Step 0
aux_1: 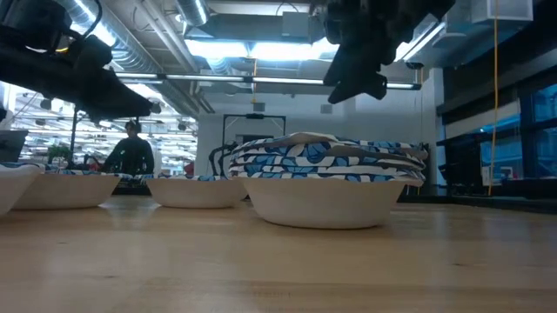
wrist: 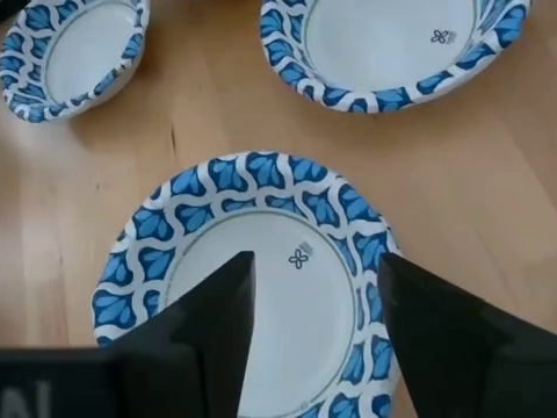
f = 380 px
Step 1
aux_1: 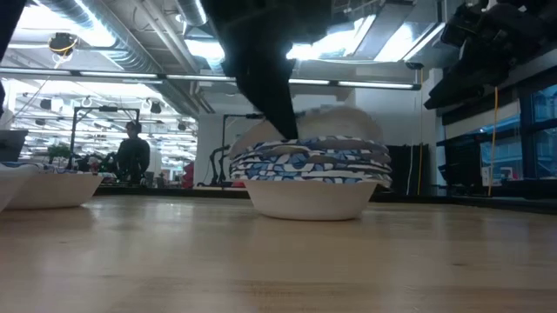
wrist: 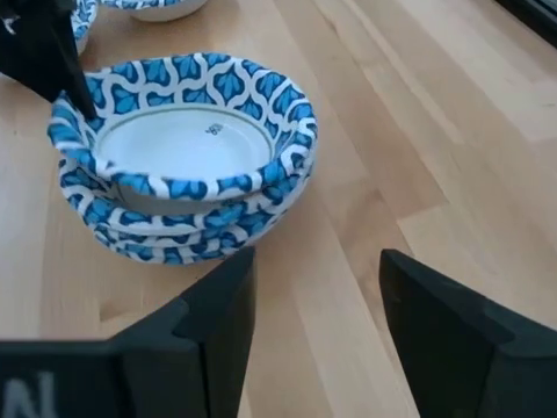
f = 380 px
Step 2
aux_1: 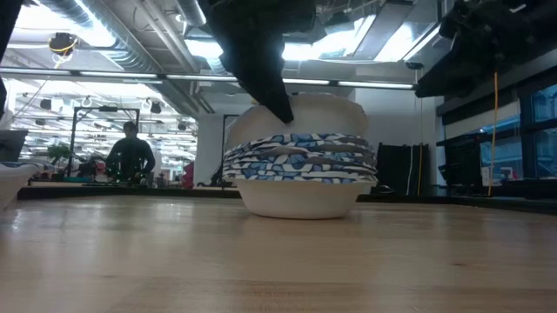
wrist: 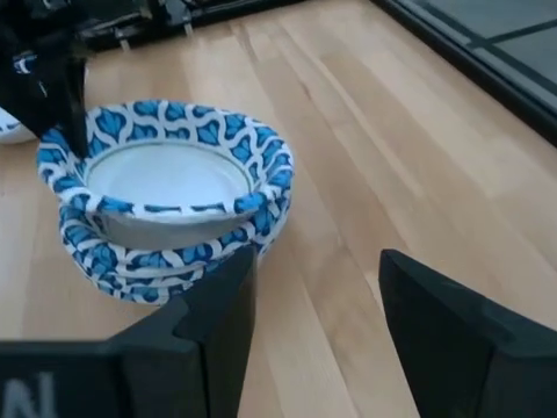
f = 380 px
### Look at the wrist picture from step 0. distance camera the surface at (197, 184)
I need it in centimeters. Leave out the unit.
25.1

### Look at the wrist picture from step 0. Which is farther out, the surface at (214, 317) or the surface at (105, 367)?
surface at (214, 317)

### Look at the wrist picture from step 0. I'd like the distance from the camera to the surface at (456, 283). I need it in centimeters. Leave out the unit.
23.6

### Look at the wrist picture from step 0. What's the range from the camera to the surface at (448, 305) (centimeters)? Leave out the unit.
7.3

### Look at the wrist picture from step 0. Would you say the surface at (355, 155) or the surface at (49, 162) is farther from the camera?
surface at (49, 162)

